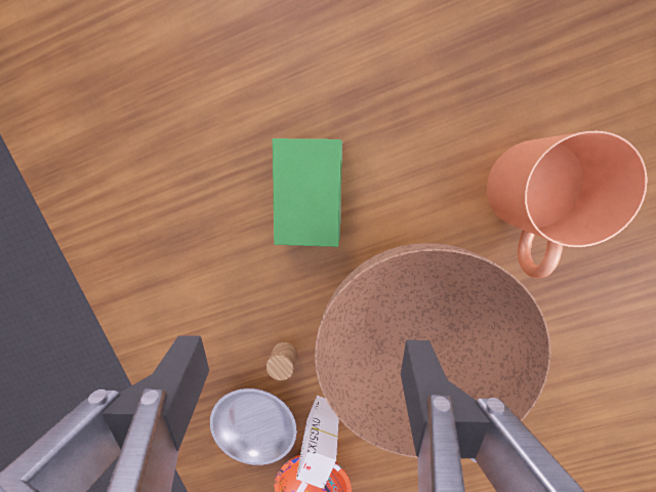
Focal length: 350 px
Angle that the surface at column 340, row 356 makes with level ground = 58°
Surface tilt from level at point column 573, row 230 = 90°
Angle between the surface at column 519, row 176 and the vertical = 0°
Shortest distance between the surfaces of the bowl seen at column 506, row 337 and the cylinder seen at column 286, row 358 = 44 mm
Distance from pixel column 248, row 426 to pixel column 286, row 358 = 111 mm
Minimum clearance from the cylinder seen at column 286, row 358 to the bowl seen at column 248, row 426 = 22 mm
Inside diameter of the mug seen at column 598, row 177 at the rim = 75 mm
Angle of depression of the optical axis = 76°
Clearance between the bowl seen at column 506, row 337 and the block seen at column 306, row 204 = 24 mm
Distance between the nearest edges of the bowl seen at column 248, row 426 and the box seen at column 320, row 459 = 8 mm
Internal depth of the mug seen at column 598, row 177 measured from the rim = 65 mm
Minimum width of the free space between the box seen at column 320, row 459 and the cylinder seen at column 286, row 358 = 43 mm
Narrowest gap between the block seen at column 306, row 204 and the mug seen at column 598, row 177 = 127 mm
